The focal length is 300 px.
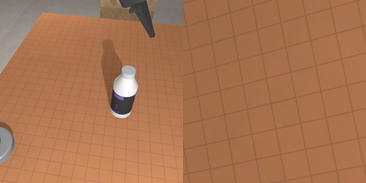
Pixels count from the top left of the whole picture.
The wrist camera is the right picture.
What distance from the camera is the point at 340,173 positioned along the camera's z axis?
11.08 inches

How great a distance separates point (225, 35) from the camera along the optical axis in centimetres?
35.2

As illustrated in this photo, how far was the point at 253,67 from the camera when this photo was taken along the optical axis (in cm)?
33.4

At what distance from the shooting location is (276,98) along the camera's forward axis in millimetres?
318

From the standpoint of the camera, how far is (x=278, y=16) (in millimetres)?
334
